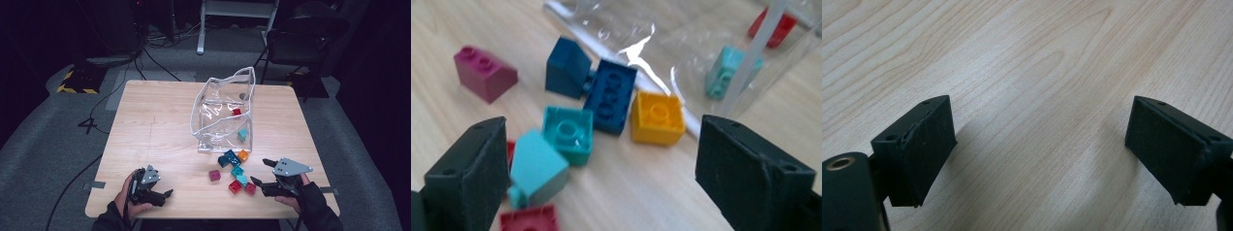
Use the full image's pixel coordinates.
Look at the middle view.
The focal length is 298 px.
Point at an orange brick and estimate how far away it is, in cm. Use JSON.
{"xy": [657, 118], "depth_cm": 20.5}
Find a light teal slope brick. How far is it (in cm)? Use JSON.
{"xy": [538, 167], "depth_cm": 16.2}
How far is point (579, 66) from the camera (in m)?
0.23
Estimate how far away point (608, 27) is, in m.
0.29
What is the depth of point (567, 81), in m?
0.22
